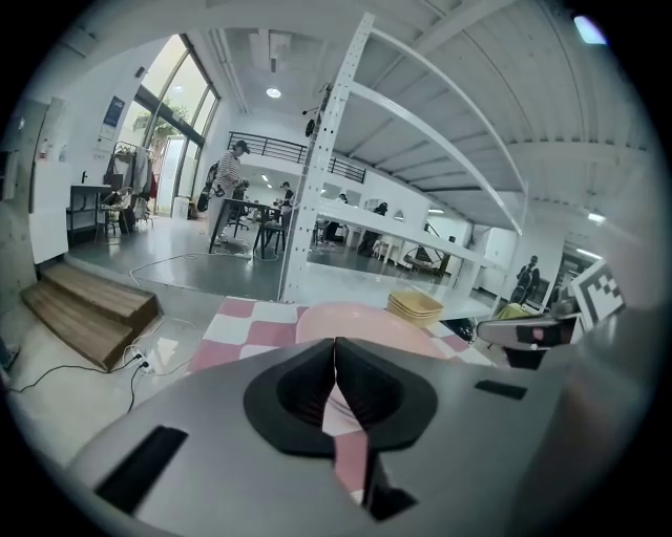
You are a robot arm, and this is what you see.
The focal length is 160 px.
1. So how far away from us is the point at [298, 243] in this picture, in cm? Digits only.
45.7
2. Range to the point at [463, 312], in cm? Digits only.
93.0
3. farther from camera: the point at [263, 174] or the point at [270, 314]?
point at [263, 174]
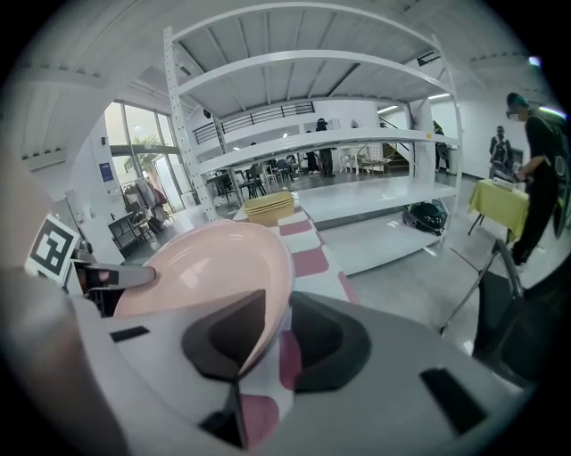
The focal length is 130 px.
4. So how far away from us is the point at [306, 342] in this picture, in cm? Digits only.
7.6
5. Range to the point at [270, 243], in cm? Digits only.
16.5
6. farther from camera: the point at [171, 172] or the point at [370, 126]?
point at [171, 172]
